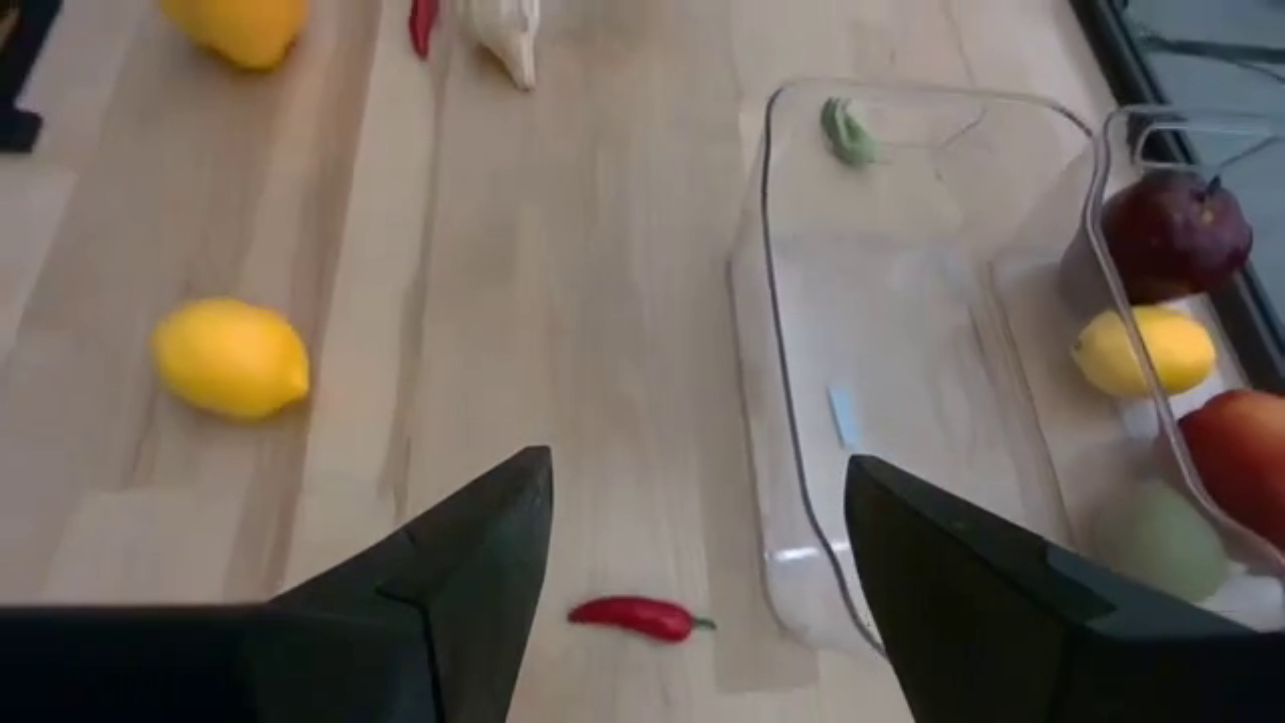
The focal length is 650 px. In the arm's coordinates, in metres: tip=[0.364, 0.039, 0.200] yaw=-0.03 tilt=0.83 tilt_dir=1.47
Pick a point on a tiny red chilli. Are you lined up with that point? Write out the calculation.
Tiny red chilli: at (657, 619)
Where the gripper would land if lowered straight down: (633, 612)
Error right in the image ≈ 0.010 m
Error up in the image ≈ -0.003 m
Image right, in the arm's axes = (cos(yaw), sin(yaw)) = (cos(-0.03), sin(-0.03)) = (1.000, -0.030)
Image up, in the arm's axes = (-sin(yaw), cos(yaw)) = (0.030, 1.000)
Move = error right * image right + error up * image up = 0.010 * (1.000, -0.030) + (-0.003) * (0.030, 1.000) = (0.010, -0.003) m
New position = tip + move = (0.364, 0.039) + (0.010, -0.003) = (0.374, 0.036) m
Length of the move = sqrt(0.010^2 + (-0.003)^2) = 0.010 m
Lined up (within 0.02 m)? 0.010 < 0.02, so yes
